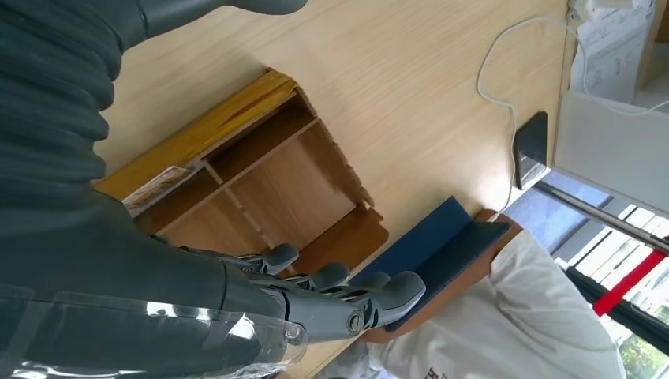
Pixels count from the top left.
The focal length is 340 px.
Query: Compared with pixel [196, 200], is pixel [219, 229] farther from the camera?
Result: Yep.
Query: Taking 20 inches as the threshold, is pixel [241, 159] beyond it from the camera?
Result: Nope.
Query: Tell me the distance between the camera and pixel [282, 237].
Result: About 14.9 inches.
Query: Tell me the distance from the viewpoint to pixel [229, 242].
Result: About 14.3 inches.
Query: Could you estimate how far pixel [245, 191] is from the camera?
Result: About 13.8 inches.
